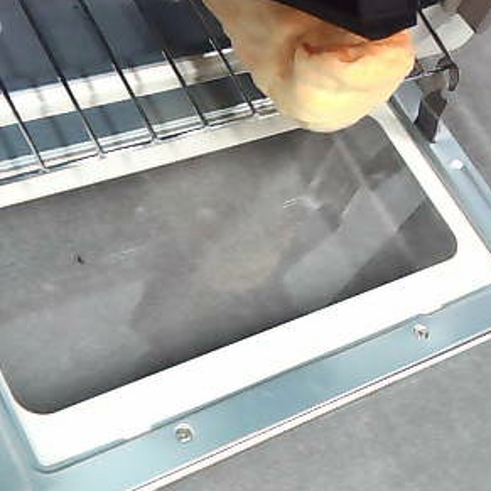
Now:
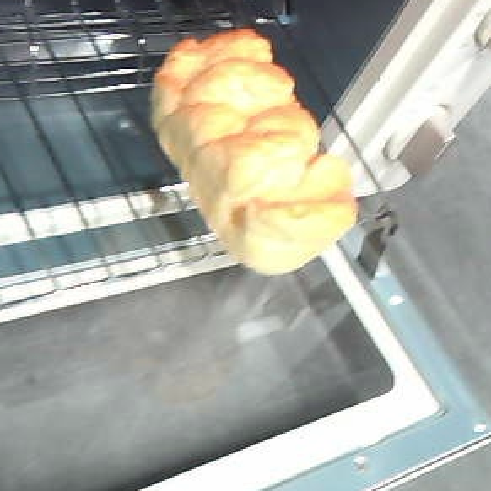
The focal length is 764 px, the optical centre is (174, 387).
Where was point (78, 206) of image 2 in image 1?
[119, 75]
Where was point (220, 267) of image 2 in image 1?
[270, 134]
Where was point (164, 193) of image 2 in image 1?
[209, 58]
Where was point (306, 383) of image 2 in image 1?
[362, 258]
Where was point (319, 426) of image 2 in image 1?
[377, 292]
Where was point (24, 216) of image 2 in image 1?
[63, 87]
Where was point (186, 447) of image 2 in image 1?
[239, 323]
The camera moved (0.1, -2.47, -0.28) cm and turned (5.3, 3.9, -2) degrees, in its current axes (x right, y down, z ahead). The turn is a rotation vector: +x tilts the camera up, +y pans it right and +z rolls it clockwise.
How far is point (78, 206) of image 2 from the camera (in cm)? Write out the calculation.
Same point in image 1: (119, 75)
Lens distortion: small
Without the rotation = (119, 75) rotated by (-5.3, -3.9, 2) degrees = (78, 150)
Shift in y = 150 − 206 = -56 px
Pixels from centre = 150 − 387 = -237 px
Depth = (focal length × move down − pixels from centre × move ahead) ÷ shift = (764 × (-2.47) − (-237) × (-0.28)) ÷ (-56) = (-1887.08 − 66.36) ÷ (-56) = -1953.44 ÷ (-56) = 34.9 cm
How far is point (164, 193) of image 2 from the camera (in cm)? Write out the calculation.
Same point in image 1: (209, 58)
Lens distortion: small
Without the rotation = (209, 58) rotated by (-5.3, -3.9, 2) degrees = (166, 140)
Shift in y = 140 − 193 = -53 px
Pixels from centre = 140 − 387 = -247 px
Depth = (focal length × move down − pixels from centre × move ahead) ÷ shift = (764 × (-2.47) − (-247) × (-0.28)) ÷ (-53) = (-1887.08 − 69.16) ÷ (-53) = -1956.24 ÷ (-53) = 36.9 cm
